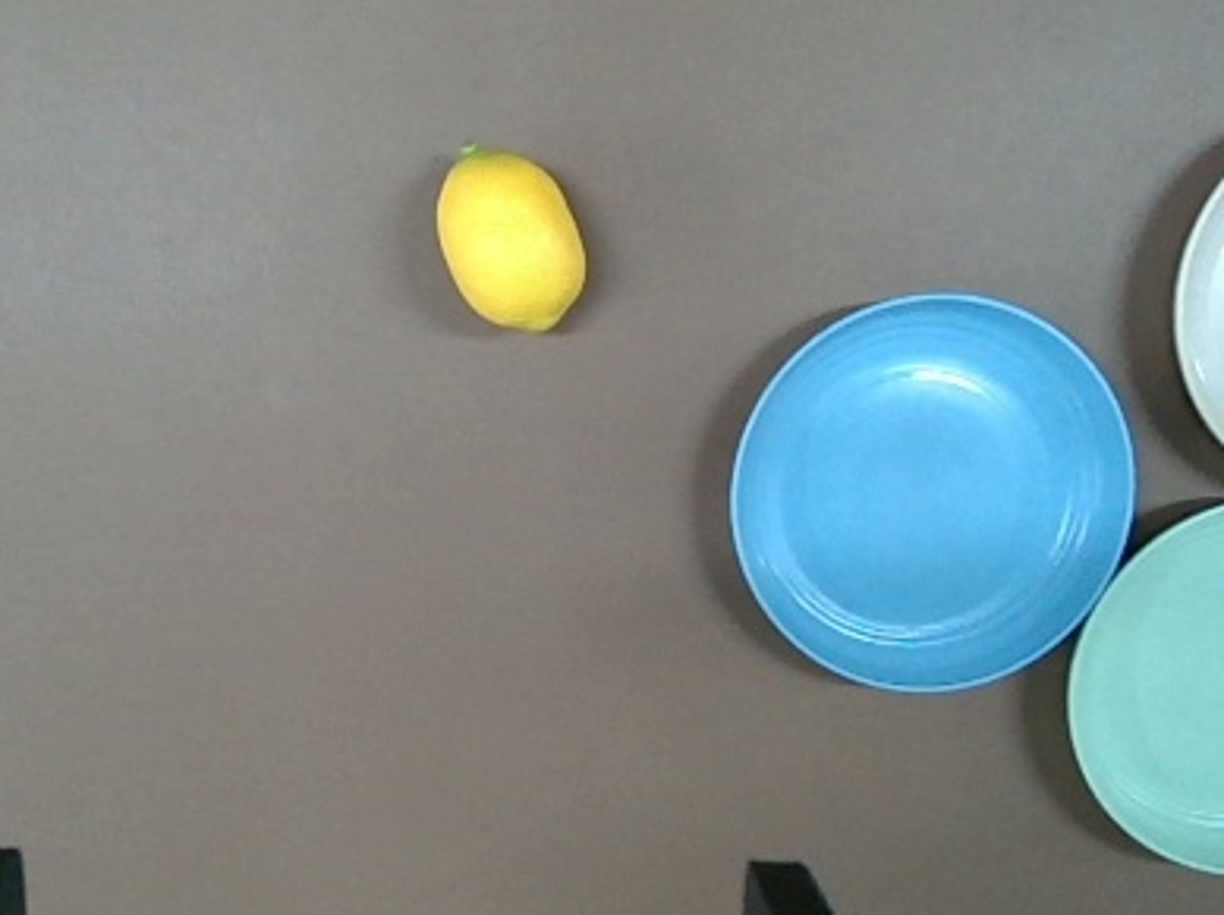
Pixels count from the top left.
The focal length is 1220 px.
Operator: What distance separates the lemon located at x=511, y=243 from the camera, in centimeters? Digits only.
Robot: 55.0
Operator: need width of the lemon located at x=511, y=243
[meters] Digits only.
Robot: 0.063
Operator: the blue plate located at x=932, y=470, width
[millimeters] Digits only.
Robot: 195
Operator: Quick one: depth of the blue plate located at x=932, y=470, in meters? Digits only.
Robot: 0.613
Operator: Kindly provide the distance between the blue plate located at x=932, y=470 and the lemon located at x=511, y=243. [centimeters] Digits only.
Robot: 24.7
